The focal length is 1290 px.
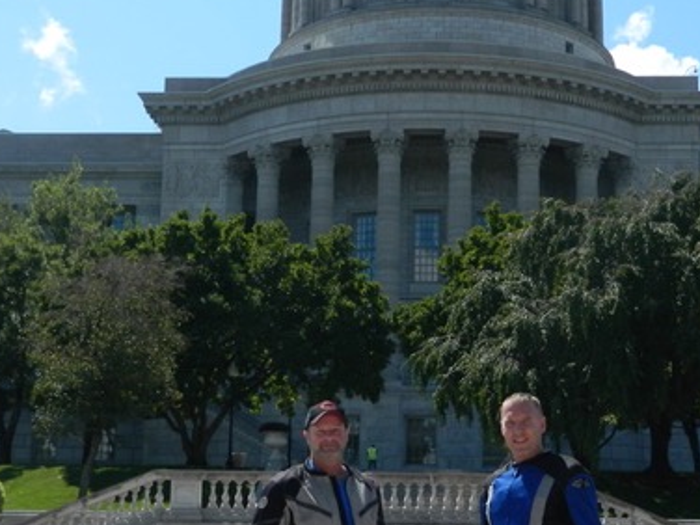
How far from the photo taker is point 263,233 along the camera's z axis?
45920mm

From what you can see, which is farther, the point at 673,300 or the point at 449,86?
the point at 449,86

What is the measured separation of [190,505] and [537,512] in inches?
841

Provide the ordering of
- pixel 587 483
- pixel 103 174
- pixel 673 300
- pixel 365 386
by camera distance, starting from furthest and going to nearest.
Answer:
pixel 103 174 > pixel 365 386 > pixel 673 300 > pixel 587 483

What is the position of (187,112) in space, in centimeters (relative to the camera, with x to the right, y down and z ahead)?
(-771, -709, 6192)

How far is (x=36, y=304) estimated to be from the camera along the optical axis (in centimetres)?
4383

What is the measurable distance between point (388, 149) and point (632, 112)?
478 inches

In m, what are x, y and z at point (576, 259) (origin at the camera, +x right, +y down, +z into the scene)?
(6.23, -0.08, 35.34)

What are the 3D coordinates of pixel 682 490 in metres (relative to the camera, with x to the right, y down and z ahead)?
(10.49, 7.19, 40.08)

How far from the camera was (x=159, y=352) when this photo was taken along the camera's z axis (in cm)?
3623

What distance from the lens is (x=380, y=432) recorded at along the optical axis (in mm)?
52697

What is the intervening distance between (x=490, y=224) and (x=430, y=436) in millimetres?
10718

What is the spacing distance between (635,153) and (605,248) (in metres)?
25.9

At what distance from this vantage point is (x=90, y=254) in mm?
43334

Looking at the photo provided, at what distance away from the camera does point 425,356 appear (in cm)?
3935

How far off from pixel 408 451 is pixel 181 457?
9901 millimetres

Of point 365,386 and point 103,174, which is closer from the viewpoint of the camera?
point 365,386

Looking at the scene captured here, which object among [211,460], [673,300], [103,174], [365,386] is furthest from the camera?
[103,174]

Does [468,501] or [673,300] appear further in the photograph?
[673,300]

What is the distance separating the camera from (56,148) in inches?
2727

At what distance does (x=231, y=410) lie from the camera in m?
46.0

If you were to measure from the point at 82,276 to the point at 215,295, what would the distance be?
552cm

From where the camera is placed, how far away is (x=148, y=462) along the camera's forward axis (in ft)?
181
